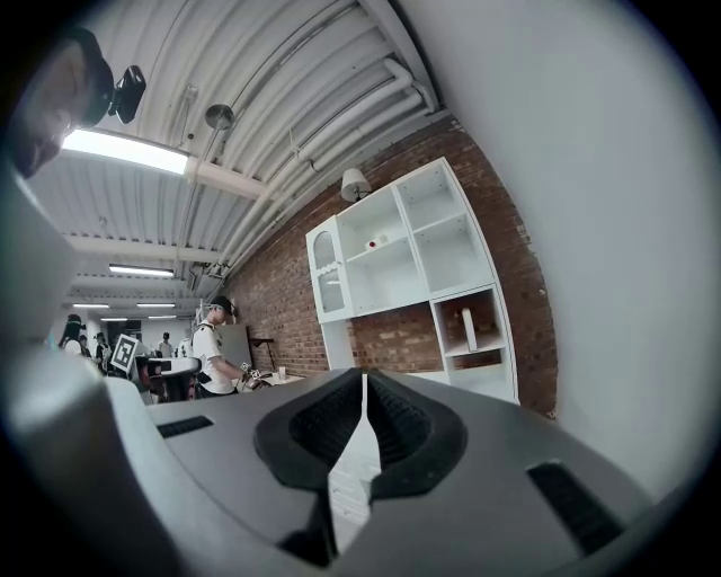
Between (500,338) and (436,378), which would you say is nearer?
(500,338)

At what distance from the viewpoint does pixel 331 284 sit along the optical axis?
1.042 meters

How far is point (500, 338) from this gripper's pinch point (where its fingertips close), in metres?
0.841

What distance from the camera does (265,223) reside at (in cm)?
182.6

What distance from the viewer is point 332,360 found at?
42.05 inches

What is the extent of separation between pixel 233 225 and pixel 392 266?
2.610 m

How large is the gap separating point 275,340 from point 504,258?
2.420 meters

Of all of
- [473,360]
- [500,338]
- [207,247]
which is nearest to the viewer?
[500,338]

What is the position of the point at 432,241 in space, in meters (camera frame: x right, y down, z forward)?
(0.399, -0.266, 0.920)

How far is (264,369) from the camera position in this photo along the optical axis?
2193 millimetres

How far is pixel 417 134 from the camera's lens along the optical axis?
107.4 centimetres

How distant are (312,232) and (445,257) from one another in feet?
2.936

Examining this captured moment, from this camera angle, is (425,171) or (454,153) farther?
(454,153)

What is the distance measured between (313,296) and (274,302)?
776 millimetres

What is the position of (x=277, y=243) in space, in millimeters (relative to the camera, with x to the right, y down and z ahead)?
(-1112, -575, 2055)

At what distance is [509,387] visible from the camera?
550 mm

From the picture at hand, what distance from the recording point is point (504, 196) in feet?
2.520

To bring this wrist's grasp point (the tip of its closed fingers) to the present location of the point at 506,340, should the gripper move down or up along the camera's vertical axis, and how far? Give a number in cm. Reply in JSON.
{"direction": "down", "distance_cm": 16.1}

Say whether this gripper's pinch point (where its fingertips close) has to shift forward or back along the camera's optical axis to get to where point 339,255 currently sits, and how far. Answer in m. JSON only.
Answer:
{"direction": "forward", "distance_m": 0.894}

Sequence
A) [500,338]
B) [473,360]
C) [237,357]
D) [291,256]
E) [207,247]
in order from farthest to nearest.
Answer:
[207,247] > [237,357] > [291,256] > [473,360] > [500,338]

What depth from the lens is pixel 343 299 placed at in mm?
987

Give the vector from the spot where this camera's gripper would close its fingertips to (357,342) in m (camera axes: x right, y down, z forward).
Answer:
(-0.032, 0.375, 1.198)

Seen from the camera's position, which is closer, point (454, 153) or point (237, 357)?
point (454, 153)

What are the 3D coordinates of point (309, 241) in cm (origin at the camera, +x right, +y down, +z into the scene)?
(-38.5, -33.3, 117.3)

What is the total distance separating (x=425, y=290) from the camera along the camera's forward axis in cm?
74.2

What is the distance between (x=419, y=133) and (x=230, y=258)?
3112 millimetres

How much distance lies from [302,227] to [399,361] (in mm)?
1640
